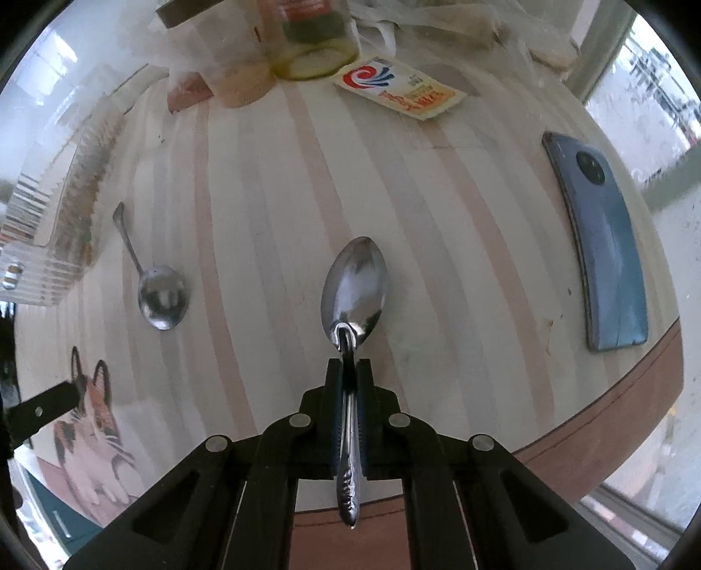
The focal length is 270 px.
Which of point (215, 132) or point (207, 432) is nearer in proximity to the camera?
point (207, 432)

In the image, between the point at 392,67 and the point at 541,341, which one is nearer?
the point at 541,341

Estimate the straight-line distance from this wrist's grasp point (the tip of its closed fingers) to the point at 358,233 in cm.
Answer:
6.8

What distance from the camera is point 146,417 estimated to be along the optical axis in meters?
0.129

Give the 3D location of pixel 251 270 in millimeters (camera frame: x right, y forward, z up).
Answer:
(-51, 134, 14)

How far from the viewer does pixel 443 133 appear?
0.139 m

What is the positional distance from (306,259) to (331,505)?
128 millimetres

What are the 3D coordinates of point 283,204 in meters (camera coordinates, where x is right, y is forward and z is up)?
(-0.037, 0.138, 0.050)

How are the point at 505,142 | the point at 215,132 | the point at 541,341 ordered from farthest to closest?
the point at 215,132, the point at 505,142, the point at 541,341

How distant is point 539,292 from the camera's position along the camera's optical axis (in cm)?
11.7

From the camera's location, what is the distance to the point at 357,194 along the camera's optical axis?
0.135 metres

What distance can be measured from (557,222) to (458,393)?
0.115 metres

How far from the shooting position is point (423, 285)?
125 mm

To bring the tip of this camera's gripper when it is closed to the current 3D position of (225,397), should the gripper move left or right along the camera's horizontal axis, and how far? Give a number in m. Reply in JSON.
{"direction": "left", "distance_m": 0.066}

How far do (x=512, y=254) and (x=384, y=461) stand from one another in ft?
0.382

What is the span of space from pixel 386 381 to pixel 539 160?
16.9 cm

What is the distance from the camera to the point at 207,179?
14.9 centimetres

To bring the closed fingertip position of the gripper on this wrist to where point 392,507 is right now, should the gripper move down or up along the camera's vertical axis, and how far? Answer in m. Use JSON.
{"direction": "down", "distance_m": 0.068}

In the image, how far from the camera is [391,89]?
5.67 inches

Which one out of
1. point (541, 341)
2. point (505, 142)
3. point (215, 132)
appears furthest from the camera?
point (215, 132)

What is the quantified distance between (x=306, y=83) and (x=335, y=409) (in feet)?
0.710

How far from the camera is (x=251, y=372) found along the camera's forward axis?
0.409ft

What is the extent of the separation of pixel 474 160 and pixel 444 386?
127 millimetres

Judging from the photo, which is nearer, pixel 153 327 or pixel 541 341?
pixel 541 341

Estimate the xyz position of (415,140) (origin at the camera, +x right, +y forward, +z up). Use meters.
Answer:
(0.038, 0.139, 0.094)

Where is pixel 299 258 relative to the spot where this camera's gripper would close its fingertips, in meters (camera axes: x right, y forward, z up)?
(-0.026, 0.003, 0.056)

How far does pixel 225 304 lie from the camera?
5.20 inches
